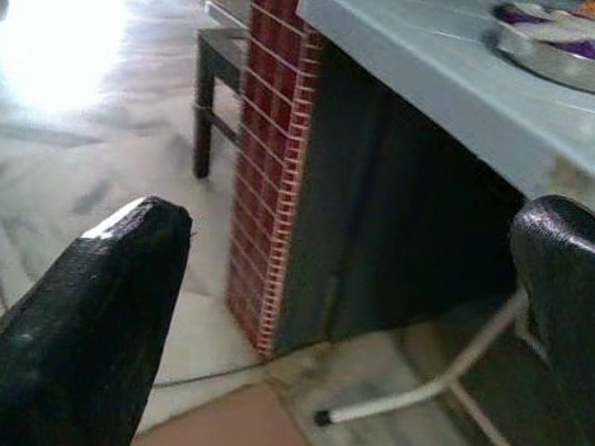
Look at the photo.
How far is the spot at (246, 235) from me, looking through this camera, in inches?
Approx. 37.0 inches.

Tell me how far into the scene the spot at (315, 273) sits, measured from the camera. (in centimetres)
Approx. 92.7 centimetres.

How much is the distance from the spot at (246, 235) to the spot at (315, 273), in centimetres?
Approx. 14.3 centimetres.

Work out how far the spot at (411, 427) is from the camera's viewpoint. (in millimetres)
Approx. 953 millimetres.

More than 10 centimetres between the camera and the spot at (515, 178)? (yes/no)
Yes.

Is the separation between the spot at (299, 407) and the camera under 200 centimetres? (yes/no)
Yes.

